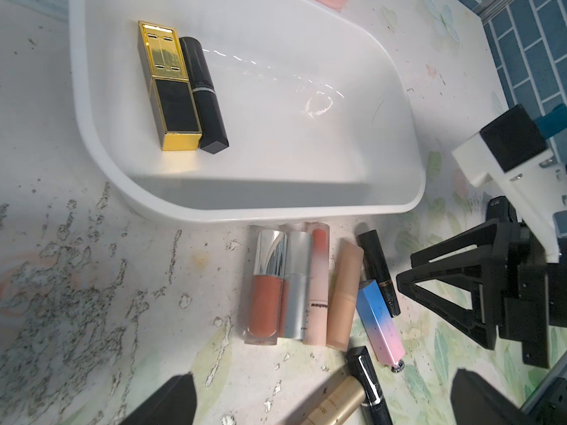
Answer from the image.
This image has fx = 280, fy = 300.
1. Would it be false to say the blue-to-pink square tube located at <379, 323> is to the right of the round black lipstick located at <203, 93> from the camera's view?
no
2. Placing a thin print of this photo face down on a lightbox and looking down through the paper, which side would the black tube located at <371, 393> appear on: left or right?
left
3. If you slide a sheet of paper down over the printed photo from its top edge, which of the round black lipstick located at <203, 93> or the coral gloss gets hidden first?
the round black lipstick
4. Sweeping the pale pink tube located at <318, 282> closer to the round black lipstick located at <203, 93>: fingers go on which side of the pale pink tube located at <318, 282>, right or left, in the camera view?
right
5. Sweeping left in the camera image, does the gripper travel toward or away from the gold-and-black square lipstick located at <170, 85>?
toward
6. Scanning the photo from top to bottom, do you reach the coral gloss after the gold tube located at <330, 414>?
no
